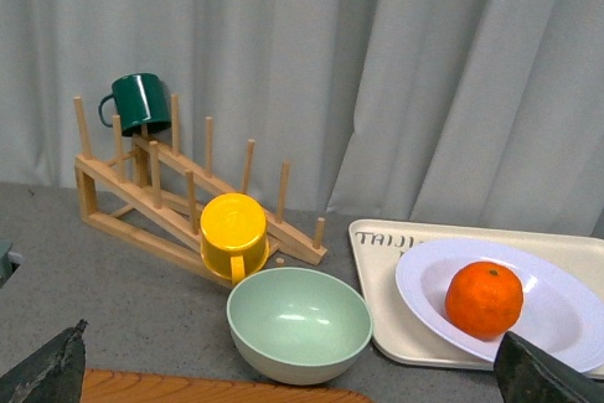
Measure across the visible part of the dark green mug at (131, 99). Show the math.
Actual size ≈ 7.6 cm
Opposite edges: (126, 75), (138, 132)
Size in the image = √((138 − 126)² + (132 − 75)²) = 58 px
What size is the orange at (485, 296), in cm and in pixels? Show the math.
Actual size ≈ 7.9 cm
Opposite edges: (470, 335), (498, 265)
Size in the image = √((498 − 470)² + (335 − 265)²) = 75 px
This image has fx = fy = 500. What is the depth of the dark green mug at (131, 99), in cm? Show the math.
Depth = focal length × actual size / size in the image = 500 × 7.6 / 58 = 65.5 cm
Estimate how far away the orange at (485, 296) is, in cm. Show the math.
Depth = focal length × actual size / size in the image = 500 × 7.9 / 75 = 52.7 cm
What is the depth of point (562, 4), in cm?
57.6
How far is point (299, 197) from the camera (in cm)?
74.4
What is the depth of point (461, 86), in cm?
62.4
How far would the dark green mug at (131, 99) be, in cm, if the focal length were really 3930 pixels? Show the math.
Depth = focal length × actual size / size in the image = 3930 × 7.6 / 58 = 515.0 cm
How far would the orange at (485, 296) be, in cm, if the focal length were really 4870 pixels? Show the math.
Depth = focal length × actual size / size in the image = 4870 × 7.9 / 75 = 513.0 cm
